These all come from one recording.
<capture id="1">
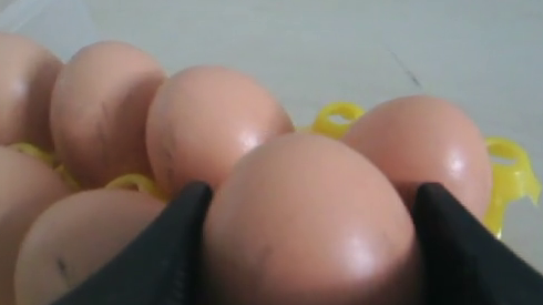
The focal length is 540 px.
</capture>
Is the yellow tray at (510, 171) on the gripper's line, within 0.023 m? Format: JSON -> {"result": false}
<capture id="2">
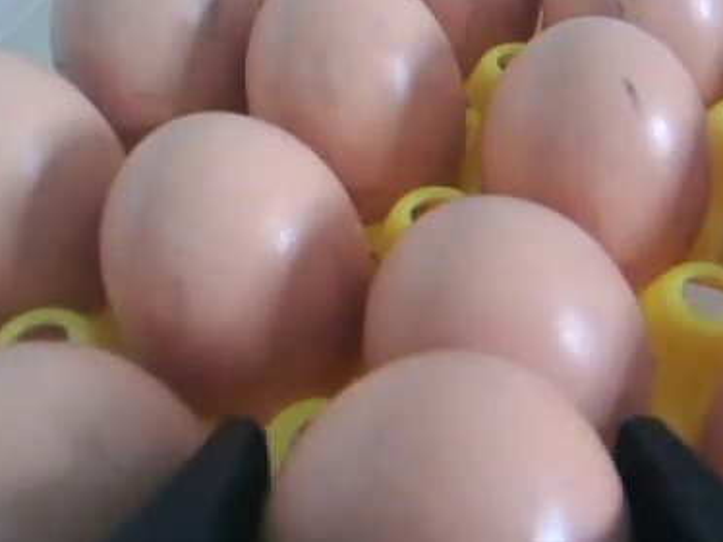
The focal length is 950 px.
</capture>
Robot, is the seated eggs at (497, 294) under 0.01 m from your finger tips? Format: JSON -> {"result": false}
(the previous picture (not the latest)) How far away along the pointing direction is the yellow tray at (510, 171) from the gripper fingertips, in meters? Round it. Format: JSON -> {"result_m": 0.03}
